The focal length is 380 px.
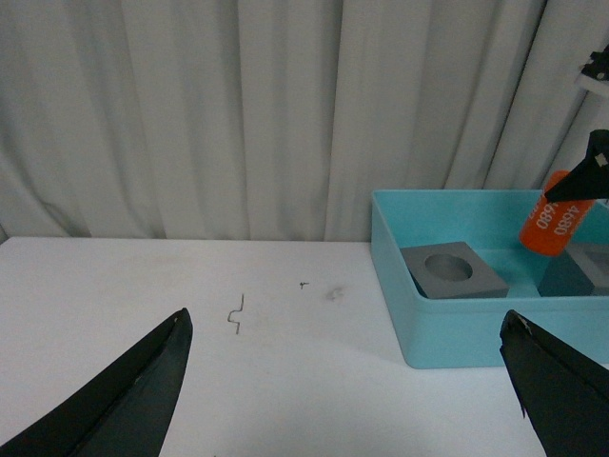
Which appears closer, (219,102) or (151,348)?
(151,348)

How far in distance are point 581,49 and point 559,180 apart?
190 millimetres

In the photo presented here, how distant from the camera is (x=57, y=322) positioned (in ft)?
1.476

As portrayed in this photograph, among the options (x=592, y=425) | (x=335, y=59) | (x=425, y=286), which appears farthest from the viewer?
(x=335, y=59)

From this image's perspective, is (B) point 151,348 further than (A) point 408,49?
No

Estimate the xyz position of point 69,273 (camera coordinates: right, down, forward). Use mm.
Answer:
(-328, 56, 527)

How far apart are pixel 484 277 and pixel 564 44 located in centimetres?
28.9

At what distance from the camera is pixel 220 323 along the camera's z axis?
0.451 m

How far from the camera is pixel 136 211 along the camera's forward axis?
0.577 metres

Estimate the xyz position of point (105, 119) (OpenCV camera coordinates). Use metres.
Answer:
(-0.255, -0.147, 0.484)

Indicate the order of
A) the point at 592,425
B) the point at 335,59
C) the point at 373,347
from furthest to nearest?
the point at 335,59
the point at 373,347
the point at 592,425

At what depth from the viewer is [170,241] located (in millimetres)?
600

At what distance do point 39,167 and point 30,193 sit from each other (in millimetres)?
51

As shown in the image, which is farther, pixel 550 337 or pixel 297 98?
pixel 297 98

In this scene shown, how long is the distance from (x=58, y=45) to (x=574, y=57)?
1.960 feet

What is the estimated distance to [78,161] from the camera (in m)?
0.511

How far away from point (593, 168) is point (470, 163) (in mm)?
205

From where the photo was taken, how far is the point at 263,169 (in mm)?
523

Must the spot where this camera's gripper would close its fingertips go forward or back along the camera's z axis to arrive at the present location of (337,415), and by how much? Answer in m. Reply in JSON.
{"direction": "forward", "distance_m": 0.250}

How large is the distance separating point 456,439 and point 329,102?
1.281 ft

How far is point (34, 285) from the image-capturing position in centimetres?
50.5

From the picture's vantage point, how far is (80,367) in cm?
39.5

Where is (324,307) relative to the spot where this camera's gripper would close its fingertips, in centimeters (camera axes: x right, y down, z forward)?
(1.6, 7.0, 37.4)

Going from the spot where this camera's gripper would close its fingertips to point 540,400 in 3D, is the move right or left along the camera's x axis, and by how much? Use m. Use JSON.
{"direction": "right", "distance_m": 0.045}

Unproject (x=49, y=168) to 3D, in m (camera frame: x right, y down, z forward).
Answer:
(-0.362, -0.094, 0.535)

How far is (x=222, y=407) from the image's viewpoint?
35.6 cm

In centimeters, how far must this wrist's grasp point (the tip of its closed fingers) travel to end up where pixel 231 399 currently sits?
30.7
